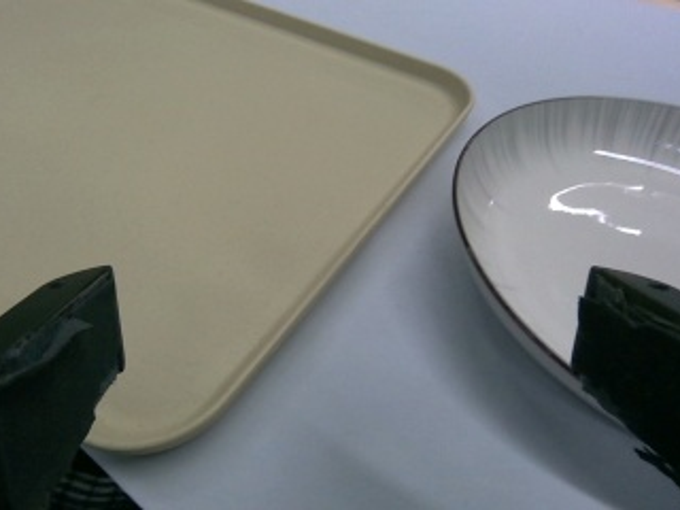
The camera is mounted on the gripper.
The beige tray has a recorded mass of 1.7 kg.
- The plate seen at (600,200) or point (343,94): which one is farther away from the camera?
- I'd go with point (343,94).
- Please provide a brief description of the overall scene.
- A beige tray with rounded corners and a raised rim lies on a pale surface, with a glossy, dark-rimmed white dish to its right. Both objects extend beyond the frame and appear to be empty where visible. The dark fingers of a gripper enter the view from the lower left and the right.
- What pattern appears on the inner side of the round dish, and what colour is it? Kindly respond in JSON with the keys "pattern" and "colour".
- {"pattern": "fine radial streaks", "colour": "grey"}
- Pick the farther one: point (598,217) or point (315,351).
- I'd go with point (598,217).
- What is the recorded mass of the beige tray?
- 1.7 kg
